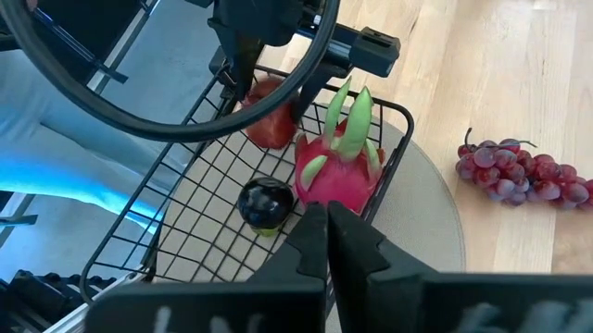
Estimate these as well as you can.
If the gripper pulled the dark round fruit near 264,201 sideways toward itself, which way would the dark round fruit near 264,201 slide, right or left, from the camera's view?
right

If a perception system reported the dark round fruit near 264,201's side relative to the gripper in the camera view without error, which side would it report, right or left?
left

